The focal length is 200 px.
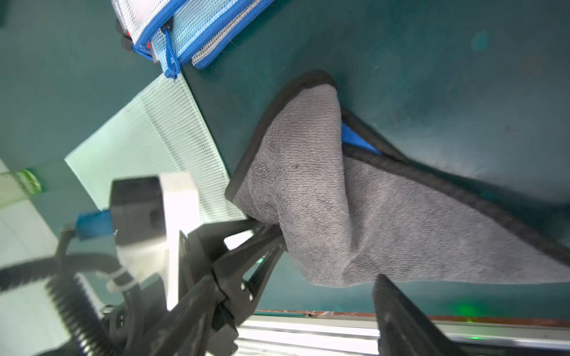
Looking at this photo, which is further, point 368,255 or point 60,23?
point 60,23

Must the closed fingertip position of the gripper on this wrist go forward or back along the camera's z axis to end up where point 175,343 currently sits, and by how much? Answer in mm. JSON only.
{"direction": "back", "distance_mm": 30}

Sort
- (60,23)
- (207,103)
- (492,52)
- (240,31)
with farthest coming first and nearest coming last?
(60,23)
(207,103)
(240,31)
(492,52)

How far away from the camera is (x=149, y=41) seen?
20.2cm

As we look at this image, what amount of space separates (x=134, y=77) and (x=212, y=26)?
15.1 cm

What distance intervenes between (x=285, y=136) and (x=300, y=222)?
0.233 ft

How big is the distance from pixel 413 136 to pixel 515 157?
0.219ft

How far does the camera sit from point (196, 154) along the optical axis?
25.5 cm

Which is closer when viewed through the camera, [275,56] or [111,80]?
[275,56]

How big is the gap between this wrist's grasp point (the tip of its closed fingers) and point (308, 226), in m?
0.083

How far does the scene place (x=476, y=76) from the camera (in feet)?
0.444

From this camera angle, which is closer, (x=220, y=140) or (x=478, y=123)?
(x=478, y=123)

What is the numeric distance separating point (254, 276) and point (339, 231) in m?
0.092

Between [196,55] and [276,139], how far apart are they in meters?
0.118

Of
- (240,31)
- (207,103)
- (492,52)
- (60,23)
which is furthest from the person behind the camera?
(60,23)

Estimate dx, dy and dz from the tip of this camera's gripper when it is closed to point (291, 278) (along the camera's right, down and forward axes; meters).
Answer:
(0.003, 0.074, 0.170)

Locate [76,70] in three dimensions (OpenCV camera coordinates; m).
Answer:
(-0.305, -0.145, 0.290)

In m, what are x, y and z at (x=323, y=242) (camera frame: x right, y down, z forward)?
(0.034, 0.055, 0.179)

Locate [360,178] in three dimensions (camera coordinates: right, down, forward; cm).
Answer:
(6.7, 0.1, 17.8)

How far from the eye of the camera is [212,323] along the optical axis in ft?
0.509

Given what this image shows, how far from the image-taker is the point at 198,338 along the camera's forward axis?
0.082 metres

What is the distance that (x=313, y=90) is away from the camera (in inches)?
6.09

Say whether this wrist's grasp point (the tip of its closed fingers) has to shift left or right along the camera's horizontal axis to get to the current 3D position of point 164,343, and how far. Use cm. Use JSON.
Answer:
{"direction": "left", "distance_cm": 4.1}

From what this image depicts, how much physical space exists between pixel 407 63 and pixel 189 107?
0.723ft

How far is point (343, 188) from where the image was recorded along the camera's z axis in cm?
16.3

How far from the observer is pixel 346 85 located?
0.166 m

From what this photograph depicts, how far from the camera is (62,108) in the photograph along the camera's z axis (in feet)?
1.103
